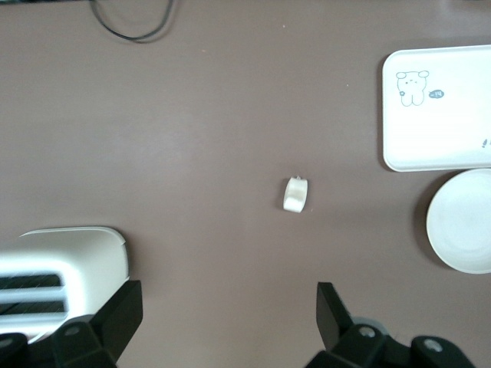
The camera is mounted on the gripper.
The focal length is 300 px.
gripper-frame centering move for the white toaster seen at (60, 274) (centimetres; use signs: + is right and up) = [-26.9, -9.0]
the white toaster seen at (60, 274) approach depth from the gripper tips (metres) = 0.266
